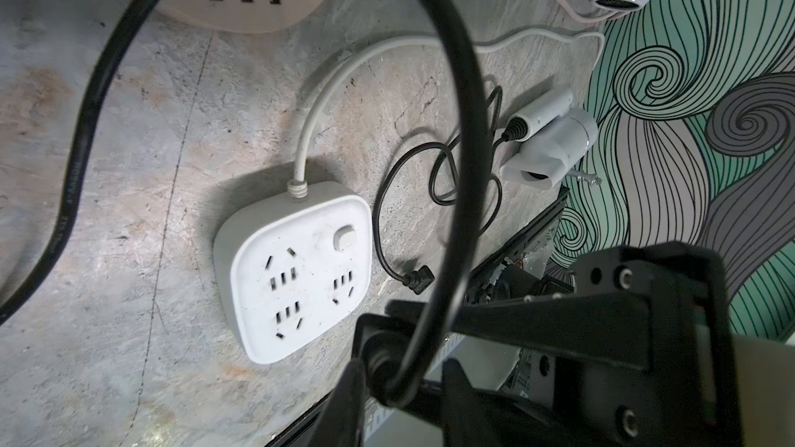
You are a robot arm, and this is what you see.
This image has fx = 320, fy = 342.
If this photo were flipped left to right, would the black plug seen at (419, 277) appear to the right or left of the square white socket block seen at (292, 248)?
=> left
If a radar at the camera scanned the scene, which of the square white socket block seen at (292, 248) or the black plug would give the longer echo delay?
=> the black plug
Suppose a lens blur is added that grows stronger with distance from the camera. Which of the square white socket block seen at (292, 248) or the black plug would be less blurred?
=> the square white socket block
